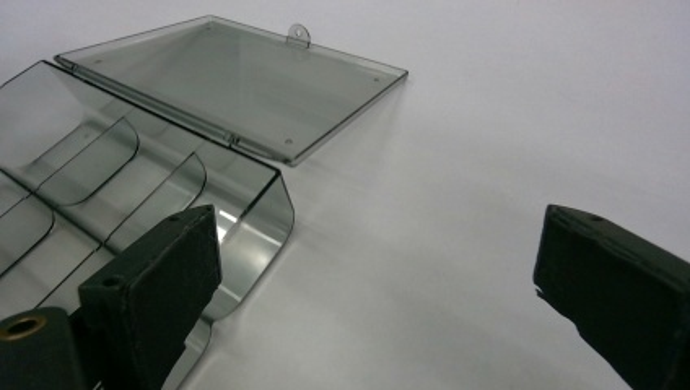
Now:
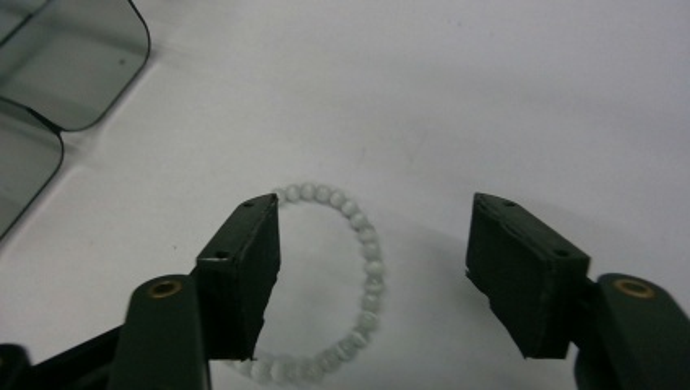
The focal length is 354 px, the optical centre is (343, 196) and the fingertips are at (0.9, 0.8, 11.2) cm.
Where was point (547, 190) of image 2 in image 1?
out of view
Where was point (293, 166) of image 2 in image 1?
out of view
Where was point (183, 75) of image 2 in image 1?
[319, 259]
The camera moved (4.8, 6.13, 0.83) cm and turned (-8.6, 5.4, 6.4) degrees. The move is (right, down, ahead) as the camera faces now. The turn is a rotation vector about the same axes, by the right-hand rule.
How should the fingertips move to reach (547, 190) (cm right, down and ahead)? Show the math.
Match in image 1: out of view, so can't triangulate
Depth ≈ 12.5 cm
Right of the camera = (x − centre x) × depth / focal length = (547 − 343) × 12.5 / 354 = 7.2 cm
Down from the camera = (y − centre y) × depth / focal length = (190 − 196) × 12.5 / 354 = -0.2 cm
Offset = (right, down, depth) − fingertips = (7.2, -0.2, 12.5) − (0.9, 0.8, 11.2) = (6.3, -1.0, 1.3) cm
Between the fingers? no
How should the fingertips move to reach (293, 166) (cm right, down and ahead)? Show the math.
Match in image 1: out of view, so can't triangulate
Depth ≈ 13.5 cm
Right of the camera = (x − centre x) × depth / focal length = (293 − 343) × 13.5 / 354 = -1.9 cm
Down from the camera = (y − centre y) × depth / focal length = (166 − 196) × 13.5 / 354 = -1.1 cm
Offset = (right, down, depth) − fingertips = (-1.9, -1.1, 13.5) − (0.9, 0.8, 11.2) = (-2.8, -1.9, 2.3) cm
Between the fingers? no
